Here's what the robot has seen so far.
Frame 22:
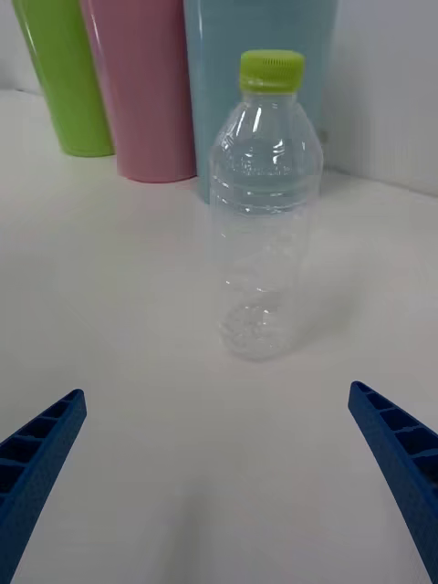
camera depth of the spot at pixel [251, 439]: 0.24 m
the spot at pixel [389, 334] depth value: 0.30 m
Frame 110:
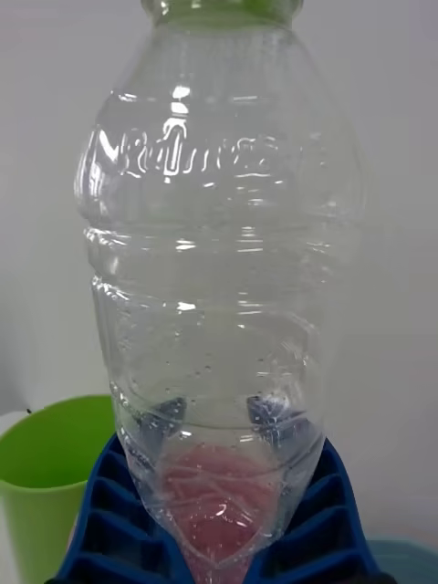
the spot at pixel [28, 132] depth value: 0.61 m
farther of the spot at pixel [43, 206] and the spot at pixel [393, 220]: The spot at pixel [43, 206]
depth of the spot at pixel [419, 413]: 0.52 m
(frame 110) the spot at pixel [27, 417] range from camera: 0.42 m
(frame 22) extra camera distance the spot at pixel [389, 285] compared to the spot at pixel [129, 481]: 0.13 m
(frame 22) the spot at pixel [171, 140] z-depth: 0.48 m
